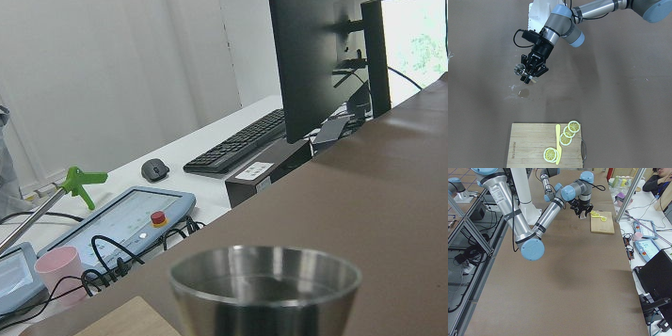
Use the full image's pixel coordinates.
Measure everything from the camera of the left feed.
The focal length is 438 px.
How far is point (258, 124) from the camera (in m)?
1.31
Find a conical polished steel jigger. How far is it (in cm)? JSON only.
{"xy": [264, 324], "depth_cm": 9.5}
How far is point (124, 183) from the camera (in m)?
1.21
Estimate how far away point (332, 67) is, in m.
0.91
